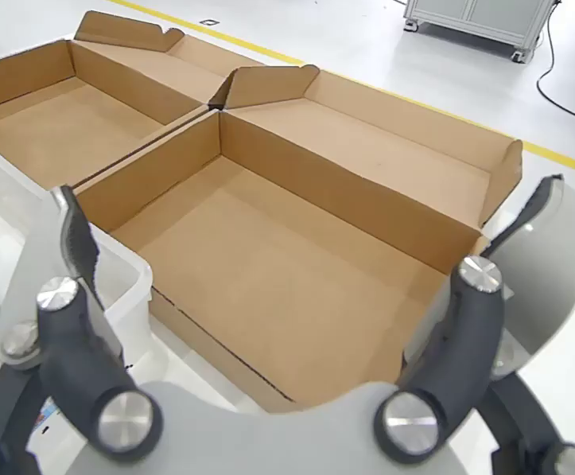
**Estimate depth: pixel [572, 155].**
Looks like 1616 millimetres.

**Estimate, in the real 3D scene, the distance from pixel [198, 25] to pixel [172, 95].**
My estimate is 2142 millimetres.

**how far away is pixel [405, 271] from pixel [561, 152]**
1704 millimetres

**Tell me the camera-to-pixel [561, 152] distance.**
Somewhere near 1625 millimetres.

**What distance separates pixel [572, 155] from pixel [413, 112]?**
The distance is about 1539 millimetres.

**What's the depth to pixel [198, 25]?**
2229 millimetres or so.

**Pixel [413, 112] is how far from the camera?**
Roughly 539 millimetres.

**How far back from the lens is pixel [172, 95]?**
Depth: 481 millimetres.

